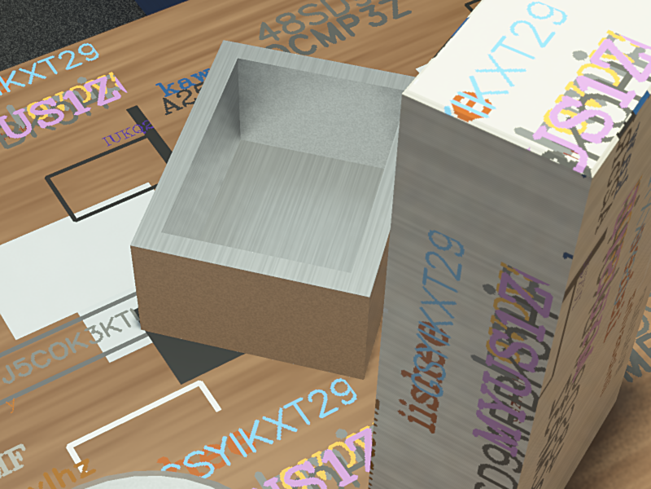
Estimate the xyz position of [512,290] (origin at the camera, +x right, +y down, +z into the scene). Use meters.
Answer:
(0.037, 0.009, 0.279)

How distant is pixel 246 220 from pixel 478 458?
0.162m

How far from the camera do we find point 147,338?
438 mm

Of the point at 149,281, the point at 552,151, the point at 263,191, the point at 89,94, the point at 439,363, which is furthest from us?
the point at 89,94

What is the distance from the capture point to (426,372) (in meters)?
0.315

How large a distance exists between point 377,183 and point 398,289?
0.591 ft

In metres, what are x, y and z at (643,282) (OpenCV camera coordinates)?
(0.081, 0.010, 0.364)

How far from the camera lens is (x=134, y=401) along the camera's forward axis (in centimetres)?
42.3

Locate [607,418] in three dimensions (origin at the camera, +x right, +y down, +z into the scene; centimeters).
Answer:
(8.4, 5.2, 42.2)

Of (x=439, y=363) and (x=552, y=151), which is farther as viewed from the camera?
(x=439, y=363)

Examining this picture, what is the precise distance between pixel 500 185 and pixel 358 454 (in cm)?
17.0

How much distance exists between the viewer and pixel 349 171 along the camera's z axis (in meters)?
0.480

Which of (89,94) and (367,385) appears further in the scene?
(89,94)

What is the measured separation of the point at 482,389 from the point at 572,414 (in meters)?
0.056

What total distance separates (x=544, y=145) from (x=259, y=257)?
0.553 feet

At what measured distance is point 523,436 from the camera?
310 mm

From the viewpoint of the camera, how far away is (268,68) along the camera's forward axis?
46.0 centimetres

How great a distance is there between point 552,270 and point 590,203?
1.9 cm

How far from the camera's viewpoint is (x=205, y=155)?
44.5 centimetres

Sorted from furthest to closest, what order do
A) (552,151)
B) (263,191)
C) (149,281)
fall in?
(263,191), (149,281), (552,151)

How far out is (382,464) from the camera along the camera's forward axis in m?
0.353

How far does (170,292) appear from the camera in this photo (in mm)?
421

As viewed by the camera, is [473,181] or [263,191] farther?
[263,191]
